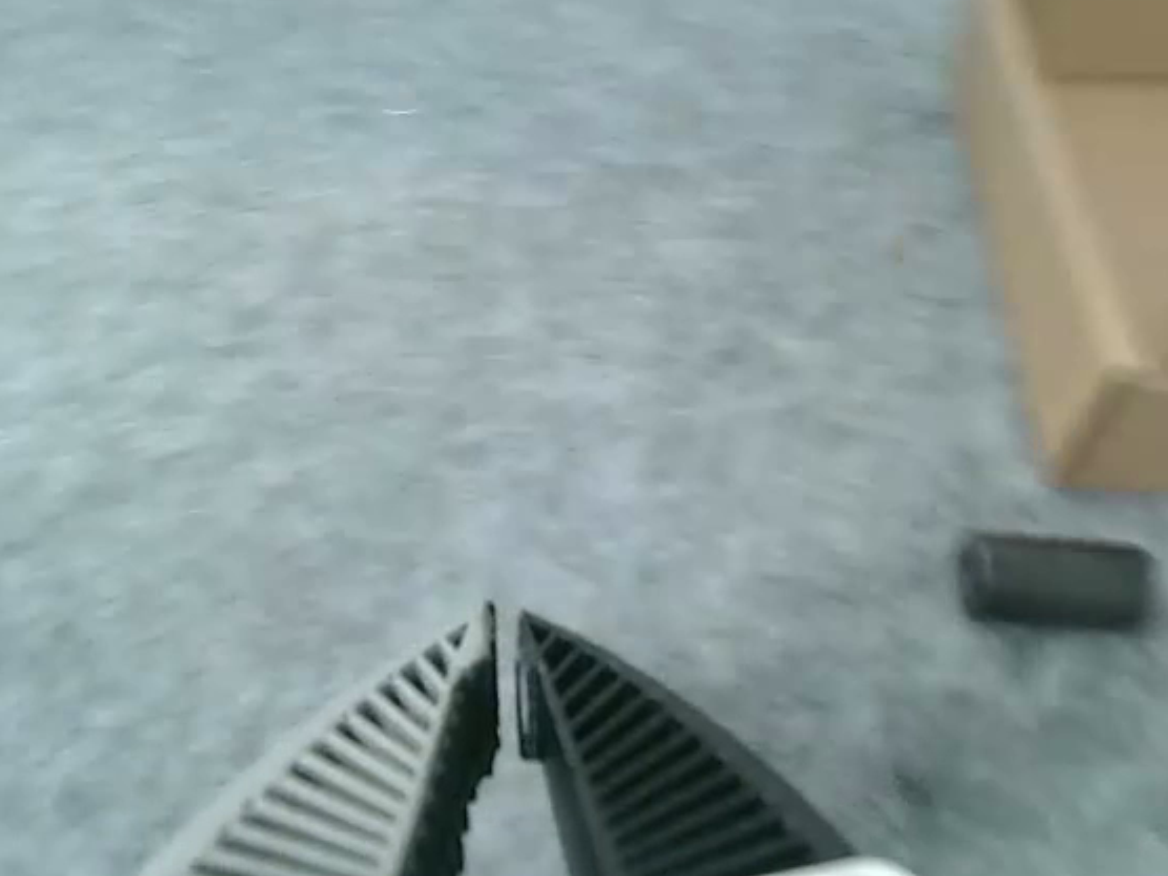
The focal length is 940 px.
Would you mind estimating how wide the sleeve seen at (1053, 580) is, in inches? 0.7 in, roughly.
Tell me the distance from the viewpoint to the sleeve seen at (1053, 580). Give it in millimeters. About 174 mm.
